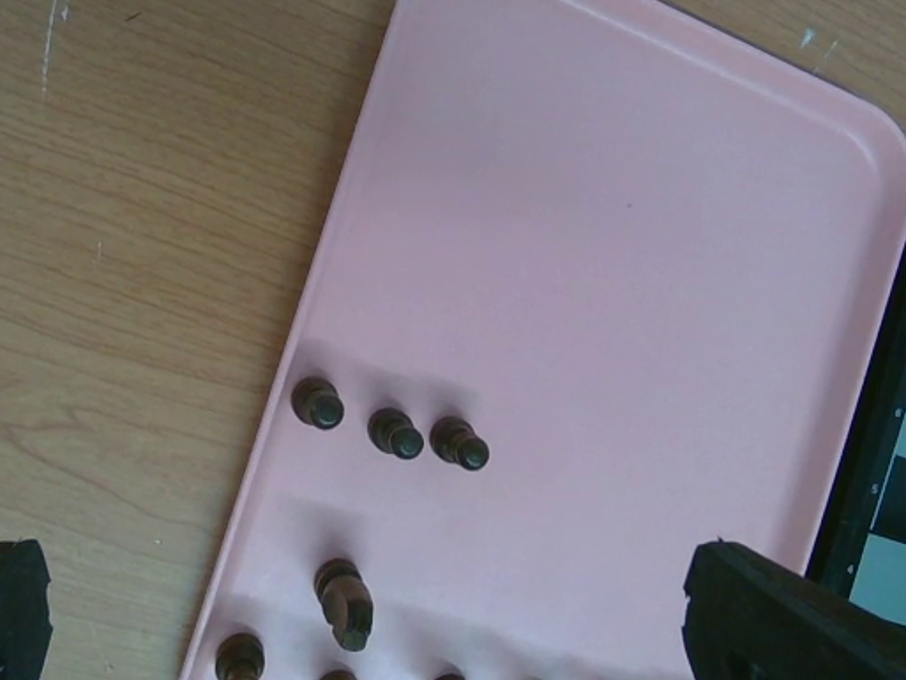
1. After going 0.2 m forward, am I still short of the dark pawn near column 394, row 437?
nope
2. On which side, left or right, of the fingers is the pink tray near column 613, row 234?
right
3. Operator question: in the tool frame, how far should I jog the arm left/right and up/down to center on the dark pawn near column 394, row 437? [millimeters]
9 right and 53 down
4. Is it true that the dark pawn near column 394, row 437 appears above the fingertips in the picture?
yep
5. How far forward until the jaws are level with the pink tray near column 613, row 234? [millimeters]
179
